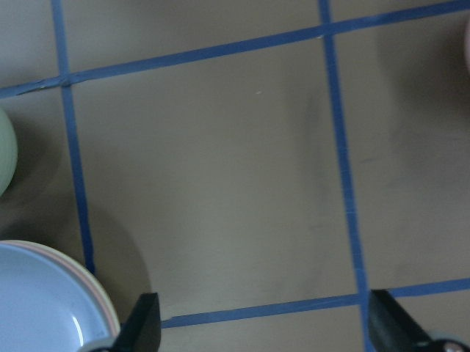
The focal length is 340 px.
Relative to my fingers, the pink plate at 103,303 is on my left.
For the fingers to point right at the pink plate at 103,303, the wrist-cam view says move down.
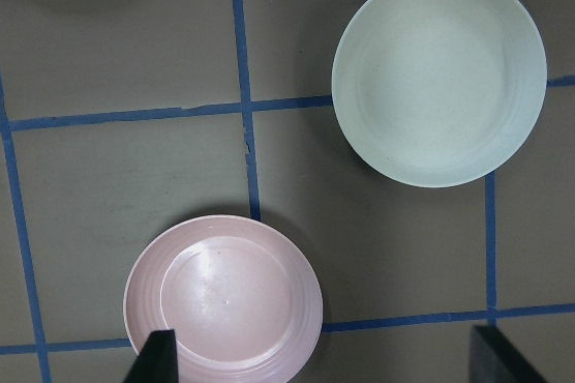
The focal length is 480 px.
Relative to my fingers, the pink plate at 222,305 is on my left.
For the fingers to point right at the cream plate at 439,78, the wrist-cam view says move up.
